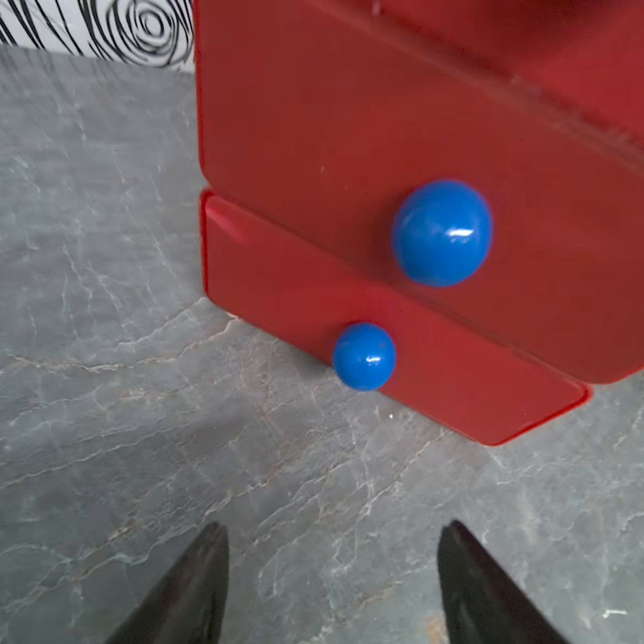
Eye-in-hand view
With x growing to the right, is centre_x minus the round blue knob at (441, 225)'s x less than zero? -> yes
If x were measured rightward from the left edge, which of the round blue knob and the image centre would have the higher x, the centre or the object? -> the object
